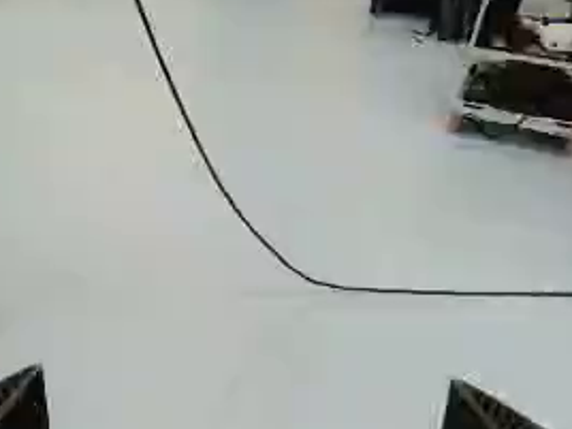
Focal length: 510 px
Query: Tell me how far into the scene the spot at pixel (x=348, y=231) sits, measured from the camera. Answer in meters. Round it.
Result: 1.73m.
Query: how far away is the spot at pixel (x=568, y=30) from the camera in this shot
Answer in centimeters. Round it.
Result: 205cm.
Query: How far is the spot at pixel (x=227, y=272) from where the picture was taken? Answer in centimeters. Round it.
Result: 152cm.
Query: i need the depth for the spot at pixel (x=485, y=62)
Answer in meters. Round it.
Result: 2.44m.
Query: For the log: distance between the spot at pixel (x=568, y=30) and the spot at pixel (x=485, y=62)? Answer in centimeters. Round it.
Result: 42cm.
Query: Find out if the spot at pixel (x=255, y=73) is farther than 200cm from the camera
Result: Yes.
